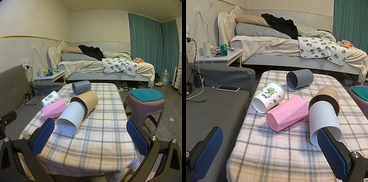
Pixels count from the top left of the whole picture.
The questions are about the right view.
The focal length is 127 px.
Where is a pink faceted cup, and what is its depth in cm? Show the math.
Location: (287, 113)
Endpoints: (267, 123), (306, 102)
Span in the image = √((306 - 267)² + (123 - 102)²) = 44 px
True span ≈ 10.9 cm
Distance = focal length × true span / span in the image = 127 × 10.9 / 44 = 31.5 cm
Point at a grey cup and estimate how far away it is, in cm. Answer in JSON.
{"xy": [299, 78], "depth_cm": 46.6}
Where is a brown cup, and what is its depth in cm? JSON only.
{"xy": [325, 97], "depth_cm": 30.5}
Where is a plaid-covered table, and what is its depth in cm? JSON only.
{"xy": [285, 149], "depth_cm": 25.3}
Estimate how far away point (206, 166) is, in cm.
7.3
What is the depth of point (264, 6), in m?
2.42
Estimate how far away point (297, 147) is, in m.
0.26
